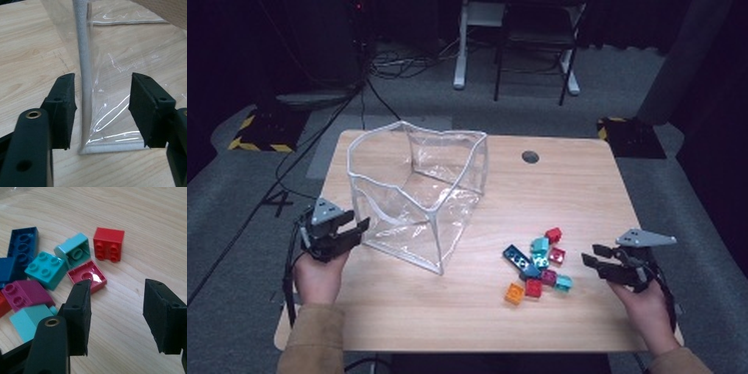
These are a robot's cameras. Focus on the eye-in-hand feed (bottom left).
the red brick at (109, 244) camera distance: 18.1 cm
distance camera to the pink brick at (88, 275): 18.3 cm
true width of the red brick at (109, 244): 3.1 cm
